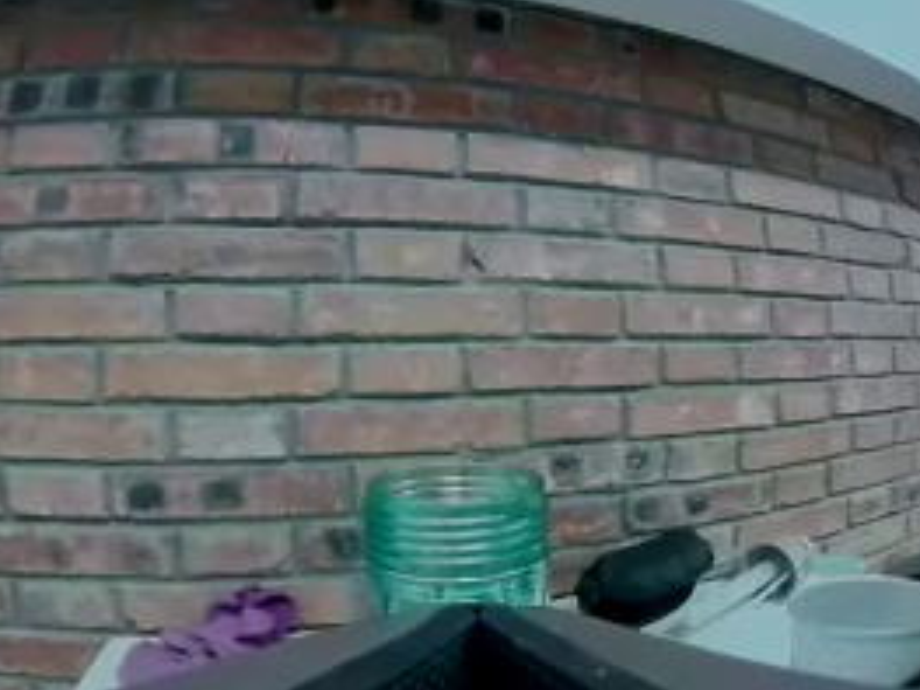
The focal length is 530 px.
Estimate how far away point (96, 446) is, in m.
0.45
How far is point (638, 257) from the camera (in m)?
0.60
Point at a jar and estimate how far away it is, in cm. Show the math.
Location: (446, 534)
Edges: (369, 543), (547, 533)
Span in pixels = √((547 - 369)² + (543 - 533)²) = 178 px
True span ≈ 5.7 cm
Distance = focal length × true span / span in pixels = 530 × 5.7 / 178 = 17.0 cm
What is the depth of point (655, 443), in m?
0.60
